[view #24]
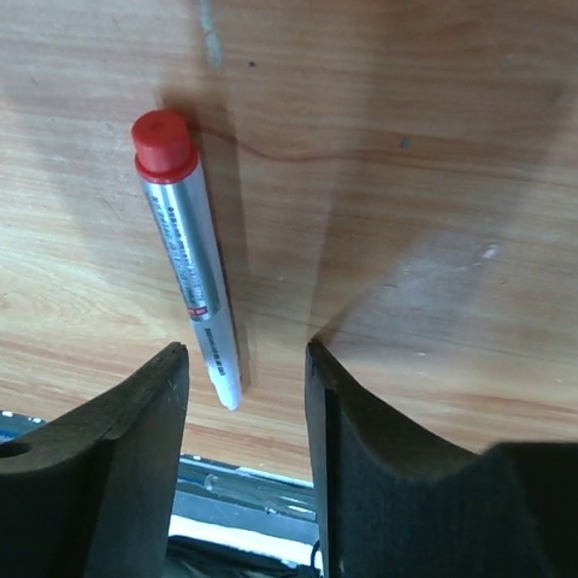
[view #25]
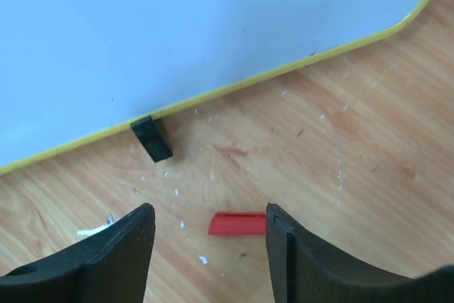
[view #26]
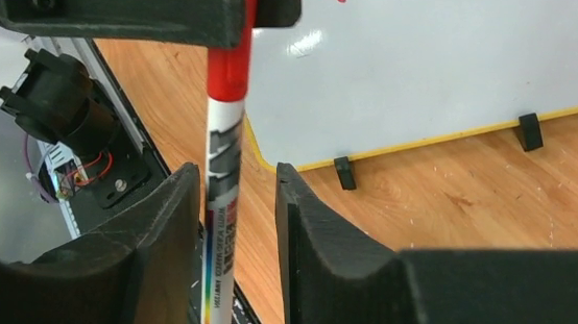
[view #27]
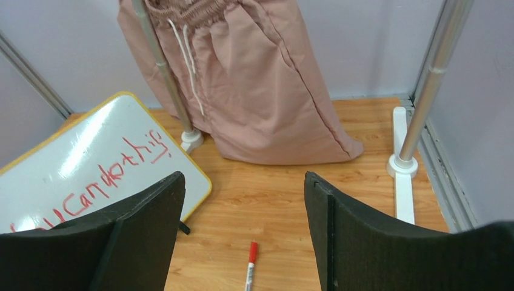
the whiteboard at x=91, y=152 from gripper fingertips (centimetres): 43.2
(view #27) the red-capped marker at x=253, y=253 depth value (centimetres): 49.3
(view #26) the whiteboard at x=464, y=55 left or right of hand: right
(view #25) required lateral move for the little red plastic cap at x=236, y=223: right
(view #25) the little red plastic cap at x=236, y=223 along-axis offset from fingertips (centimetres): 2.3
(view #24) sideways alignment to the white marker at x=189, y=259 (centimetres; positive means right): -1.1
